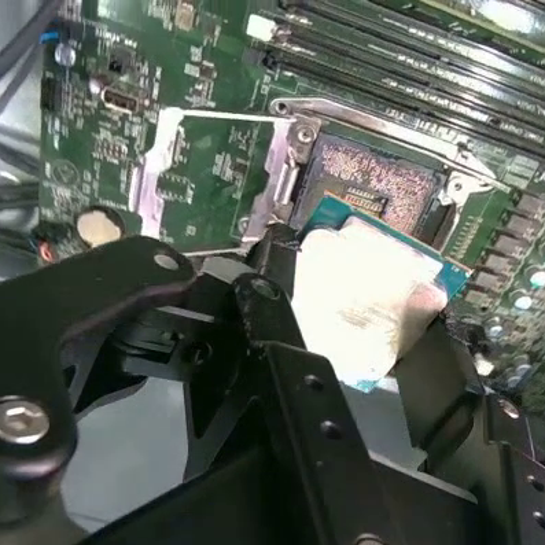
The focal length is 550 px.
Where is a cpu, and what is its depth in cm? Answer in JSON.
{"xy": [367, 295], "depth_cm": 14.3}
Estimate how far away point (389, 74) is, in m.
0.215
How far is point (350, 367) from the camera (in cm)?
16.0
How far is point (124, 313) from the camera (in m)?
0.088
